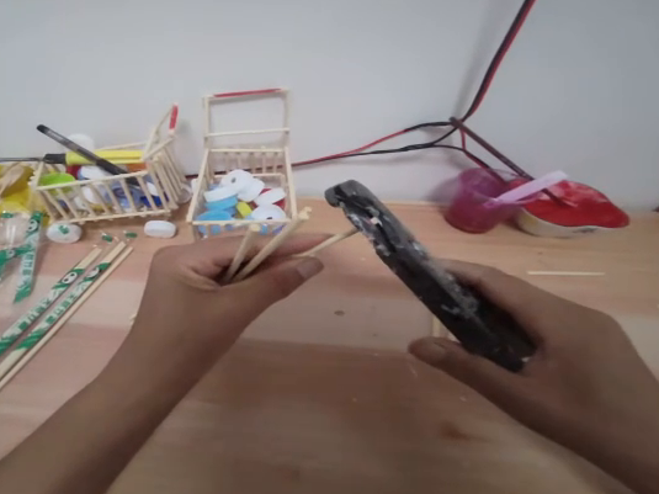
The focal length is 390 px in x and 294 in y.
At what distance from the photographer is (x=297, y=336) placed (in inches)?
13.45

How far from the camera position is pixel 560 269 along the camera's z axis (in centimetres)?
44.9

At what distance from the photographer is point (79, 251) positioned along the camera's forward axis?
1.156 feet

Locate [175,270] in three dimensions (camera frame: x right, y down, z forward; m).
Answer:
(-0.079, 0.017, 0.196)

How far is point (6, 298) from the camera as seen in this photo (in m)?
0.302

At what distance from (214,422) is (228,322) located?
12.9 cm

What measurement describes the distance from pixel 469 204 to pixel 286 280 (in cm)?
28.9

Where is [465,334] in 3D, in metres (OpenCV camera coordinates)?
(0.062, 0.053, 0.231)

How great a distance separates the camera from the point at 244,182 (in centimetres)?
36.6

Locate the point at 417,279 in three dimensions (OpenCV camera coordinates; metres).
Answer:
(0.040, 0.019, 0.220)

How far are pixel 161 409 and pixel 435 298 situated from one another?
0.149 metres

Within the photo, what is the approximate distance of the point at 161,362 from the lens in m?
0.186

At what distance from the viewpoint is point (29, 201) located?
13.15 inches

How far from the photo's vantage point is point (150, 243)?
37.2 cm

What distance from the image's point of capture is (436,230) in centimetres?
46.8
